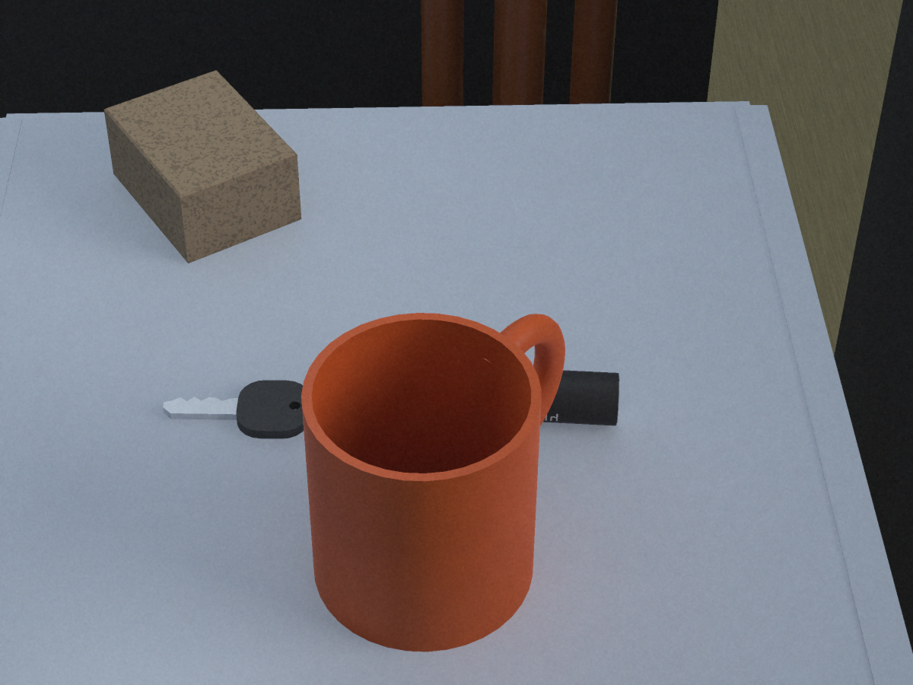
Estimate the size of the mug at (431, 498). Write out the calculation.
Real size: about 10.3 cm
Opposite edges: (431, 651), (433, 314)
Size in the image = sqrt((433 - 431)^2 + (651 - 314)^2) = 337 px
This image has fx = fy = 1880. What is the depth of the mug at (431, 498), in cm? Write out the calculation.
Distance = focal length * real size / size in the image = 1880 * 10.3 / 337 = 57.5 cm
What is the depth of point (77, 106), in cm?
139.8
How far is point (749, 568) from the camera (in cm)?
60.5
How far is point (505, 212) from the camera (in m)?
0.74
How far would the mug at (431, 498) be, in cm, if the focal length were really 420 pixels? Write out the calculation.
Distance = focal length * real size / size in the image = 420 * 10.3 / 337 = 12.8 cm
